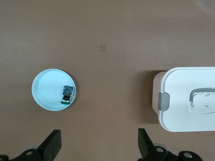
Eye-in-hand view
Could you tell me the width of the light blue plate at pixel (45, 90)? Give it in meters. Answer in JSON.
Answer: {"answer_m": 0.19}
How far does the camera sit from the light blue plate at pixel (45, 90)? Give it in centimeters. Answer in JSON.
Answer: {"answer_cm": 57}
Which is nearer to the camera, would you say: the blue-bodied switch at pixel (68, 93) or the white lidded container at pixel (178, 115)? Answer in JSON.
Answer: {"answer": "white lidded container"}
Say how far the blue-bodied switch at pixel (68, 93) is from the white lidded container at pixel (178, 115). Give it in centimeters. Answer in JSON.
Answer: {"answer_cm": 43}
